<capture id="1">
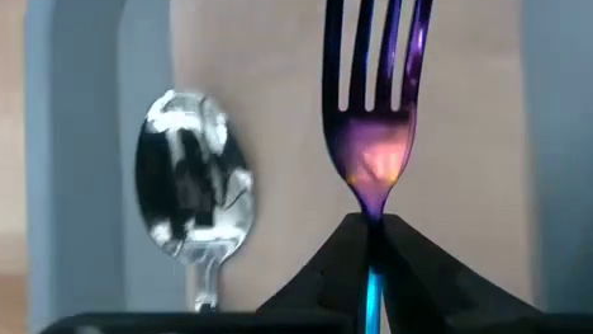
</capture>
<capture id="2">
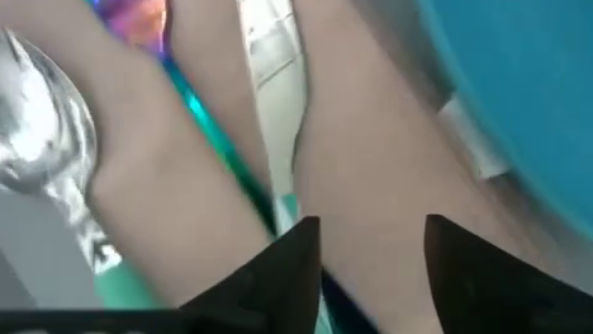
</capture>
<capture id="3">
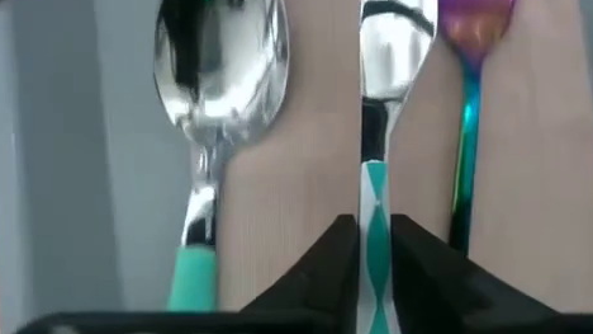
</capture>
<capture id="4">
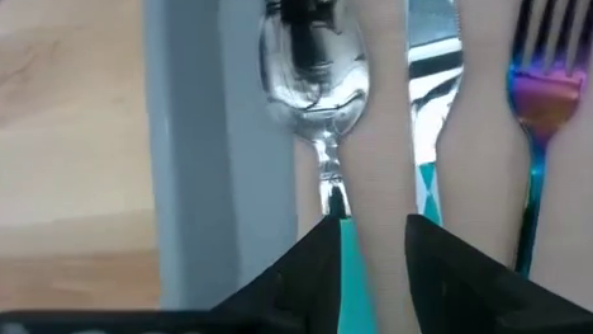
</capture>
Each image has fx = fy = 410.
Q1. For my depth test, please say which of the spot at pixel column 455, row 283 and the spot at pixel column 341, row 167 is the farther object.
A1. The spot at pixel column 341, row 167.

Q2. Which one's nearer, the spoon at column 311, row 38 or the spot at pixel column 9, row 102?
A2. The spoon at column 311, row 38.

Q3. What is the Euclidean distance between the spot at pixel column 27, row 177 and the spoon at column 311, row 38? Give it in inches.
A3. 5.7 inches.

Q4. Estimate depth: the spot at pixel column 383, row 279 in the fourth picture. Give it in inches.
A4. 5.6 inches.

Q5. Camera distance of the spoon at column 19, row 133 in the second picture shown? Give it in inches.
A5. 5.3 inches.

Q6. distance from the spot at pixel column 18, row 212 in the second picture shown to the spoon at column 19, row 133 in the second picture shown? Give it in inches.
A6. 1.0 inches.

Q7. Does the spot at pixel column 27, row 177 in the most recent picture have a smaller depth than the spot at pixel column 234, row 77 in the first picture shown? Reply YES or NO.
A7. NO.

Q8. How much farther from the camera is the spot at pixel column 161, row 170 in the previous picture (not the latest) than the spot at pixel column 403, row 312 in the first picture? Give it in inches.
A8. 1.9 inches.

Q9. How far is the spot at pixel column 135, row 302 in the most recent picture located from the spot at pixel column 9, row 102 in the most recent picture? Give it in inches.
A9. 4.3 inches.

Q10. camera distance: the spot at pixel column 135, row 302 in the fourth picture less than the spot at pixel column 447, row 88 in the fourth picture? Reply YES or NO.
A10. NO.

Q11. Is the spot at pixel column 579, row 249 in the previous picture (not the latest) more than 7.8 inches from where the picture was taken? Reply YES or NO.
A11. NO.

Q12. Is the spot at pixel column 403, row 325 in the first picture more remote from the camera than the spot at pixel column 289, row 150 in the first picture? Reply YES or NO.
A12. NO.

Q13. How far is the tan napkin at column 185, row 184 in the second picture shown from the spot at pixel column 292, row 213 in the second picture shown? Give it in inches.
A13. 1.4 inches.

